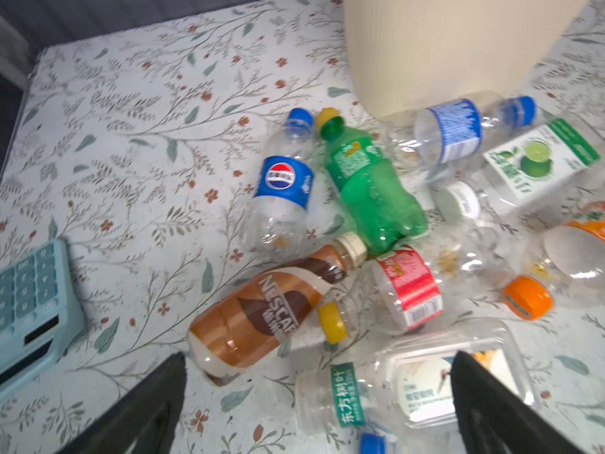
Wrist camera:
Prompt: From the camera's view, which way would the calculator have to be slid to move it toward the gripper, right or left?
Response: right

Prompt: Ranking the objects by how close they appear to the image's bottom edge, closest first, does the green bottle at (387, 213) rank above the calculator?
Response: no

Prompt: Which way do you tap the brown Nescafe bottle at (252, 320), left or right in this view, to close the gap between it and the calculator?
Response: left

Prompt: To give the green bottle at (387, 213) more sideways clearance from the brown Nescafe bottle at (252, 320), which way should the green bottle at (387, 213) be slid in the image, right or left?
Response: right

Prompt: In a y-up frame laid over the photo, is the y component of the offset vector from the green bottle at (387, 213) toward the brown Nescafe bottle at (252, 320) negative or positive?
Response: negative

